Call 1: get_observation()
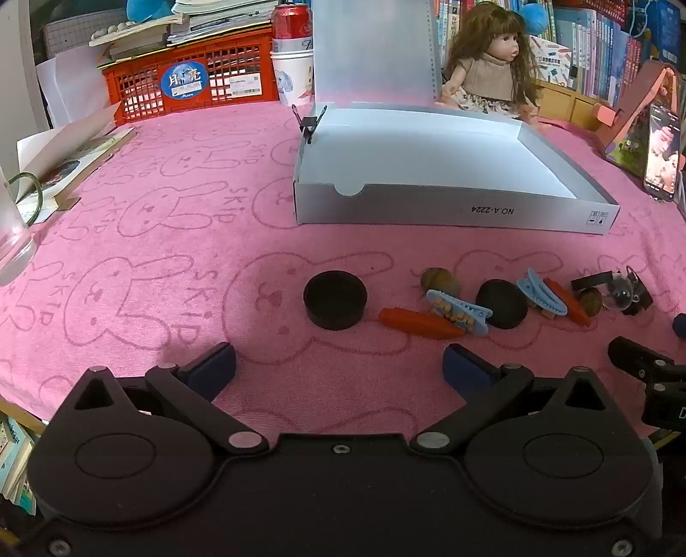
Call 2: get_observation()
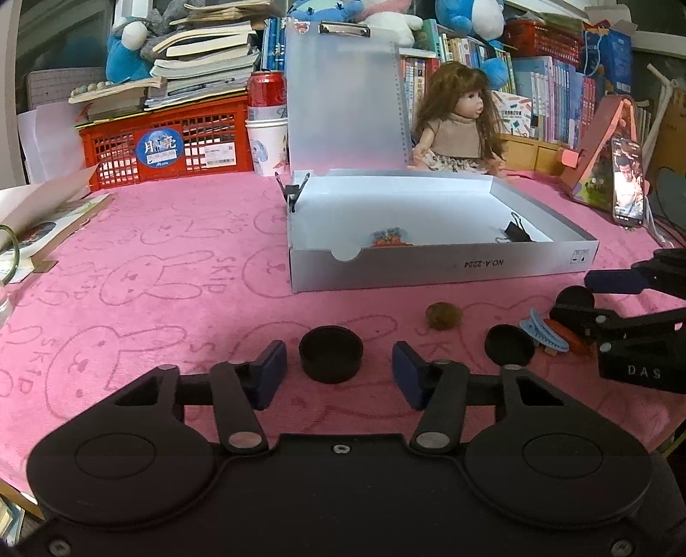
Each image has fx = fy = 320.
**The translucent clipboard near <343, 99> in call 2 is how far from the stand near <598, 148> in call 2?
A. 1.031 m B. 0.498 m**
B.

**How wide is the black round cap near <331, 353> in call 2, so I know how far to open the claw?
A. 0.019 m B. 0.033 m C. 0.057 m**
B.

